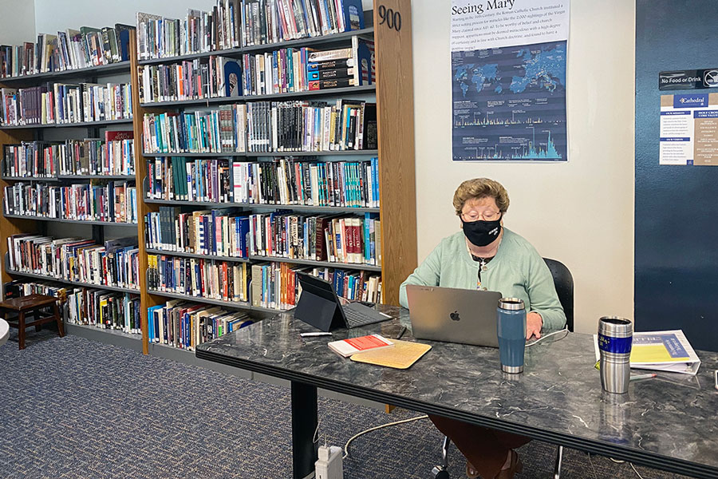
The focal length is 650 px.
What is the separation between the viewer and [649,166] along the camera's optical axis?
273cm

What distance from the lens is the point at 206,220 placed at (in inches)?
167

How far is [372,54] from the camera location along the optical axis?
11.7 feet

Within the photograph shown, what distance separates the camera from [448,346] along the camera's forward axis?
2.14 m

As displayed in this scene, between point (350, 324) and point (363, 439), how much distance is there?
103 centimetres

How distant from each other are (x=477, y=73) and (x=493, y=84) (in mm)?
107

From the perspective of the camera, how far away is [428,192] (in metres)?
3.67

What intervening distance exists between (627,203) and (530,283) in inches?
35.0

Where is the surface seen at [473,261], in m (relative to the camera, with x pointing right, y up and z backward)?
(0.46, -0.09, -2.65)

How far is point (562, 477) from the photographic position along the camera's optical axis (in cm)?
276

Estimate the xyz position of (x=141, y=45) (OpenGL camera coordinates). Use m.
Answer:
(-1.45, 1.29, -4.35)

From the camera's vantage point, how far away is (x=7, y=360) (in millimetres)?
4504

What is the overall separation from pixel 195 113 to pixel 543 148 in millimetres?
2200

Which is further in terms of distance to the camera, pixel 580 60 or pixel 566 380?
pixel 580 60

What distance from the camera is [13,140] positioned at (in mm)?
5352

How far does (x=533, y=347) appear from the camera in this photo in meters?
2.12

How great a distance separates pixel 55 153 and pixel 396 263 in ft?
9.74

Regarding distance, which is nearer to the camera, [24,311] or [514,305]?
[514,305]

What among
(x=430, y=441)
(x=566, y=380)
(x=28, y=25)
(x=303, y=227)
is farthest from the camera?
(x=28, y=25)

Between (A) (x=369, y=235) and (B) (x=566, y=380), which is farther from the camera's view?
(A) (x=369, y=235)

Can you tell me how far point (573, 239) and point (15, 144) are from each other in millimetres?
4435

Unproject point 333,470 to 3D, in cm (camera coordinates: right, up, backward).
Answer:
(-9, -87, -247)

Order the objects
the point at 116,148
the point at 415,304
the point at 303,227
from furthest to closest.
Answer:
the point at 116,148, the point at 303,227, the point at 415,304
